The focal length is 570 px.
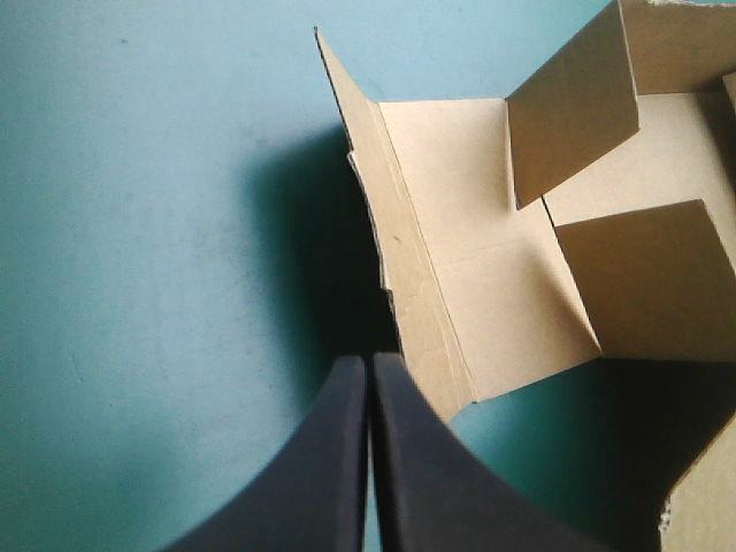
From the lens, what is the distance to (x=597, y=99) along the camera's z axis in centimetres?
26.0

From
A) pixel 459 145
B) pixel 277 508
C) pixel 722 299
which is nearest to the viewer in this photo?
pixel 277 508

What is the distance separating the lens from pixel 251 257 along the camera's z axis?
0.882 ft

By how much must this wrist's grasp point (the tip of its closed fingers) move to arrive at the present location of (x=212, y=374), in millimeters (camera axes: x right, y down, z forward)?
(-66, 23, 124)

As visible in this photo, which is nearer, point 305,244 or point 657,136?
point 305,244

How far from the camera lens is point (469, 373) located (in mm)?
285

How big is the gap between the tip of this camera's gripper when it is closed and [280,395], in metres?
0.143

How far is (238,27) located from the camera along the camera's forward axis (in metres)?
0.309

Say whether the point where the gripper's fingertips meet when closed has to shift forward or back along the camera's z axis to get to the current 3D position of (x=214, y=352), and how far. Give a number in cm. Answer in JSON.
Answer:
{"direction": "forward", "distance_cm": 12.8}

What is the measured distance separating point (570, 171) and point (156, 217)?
0.196 meters

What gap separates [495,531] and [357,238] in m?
0.240

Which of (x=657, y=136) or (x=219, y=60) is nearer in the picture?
(x=219, y=60)

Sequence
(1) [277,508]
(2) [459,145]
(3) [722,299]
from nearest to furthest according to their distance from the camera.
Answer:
(1) [277,508] → (3) [722,299] → (2) [459,145]

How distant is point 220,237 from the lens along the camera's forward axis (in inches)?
10.46

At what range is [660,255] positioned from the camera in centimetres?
26.1

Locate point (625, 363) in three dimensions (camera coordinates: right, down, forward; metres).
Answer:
(0.157, 0.070, 0.345)

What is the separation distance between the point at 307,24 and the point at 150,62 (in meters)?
0.096

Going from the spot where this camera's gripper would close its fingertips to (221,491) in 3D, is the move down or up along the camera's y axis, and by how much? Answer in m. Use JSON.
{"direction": "down", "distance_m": 0.067}

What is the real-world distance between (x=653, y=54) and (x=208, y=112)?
0.251m

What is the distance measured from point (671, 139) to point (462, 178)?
0.173 meters

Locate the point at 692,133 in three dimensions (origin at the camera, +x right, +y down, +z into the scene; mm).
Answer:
(225, -78, 393)

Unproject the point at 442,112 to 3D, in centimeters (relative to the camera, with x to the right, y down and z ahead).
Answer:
(4.4, -7.5, 31.5)

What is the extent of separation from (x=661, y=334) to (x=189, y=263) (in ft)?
0.733

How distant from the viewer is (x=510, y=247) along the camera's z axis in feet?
1.033

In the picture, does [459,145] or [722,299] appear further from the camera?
[459,145]

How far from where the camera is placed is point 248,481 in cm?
23.7

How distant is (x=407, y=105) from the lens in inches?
12.10
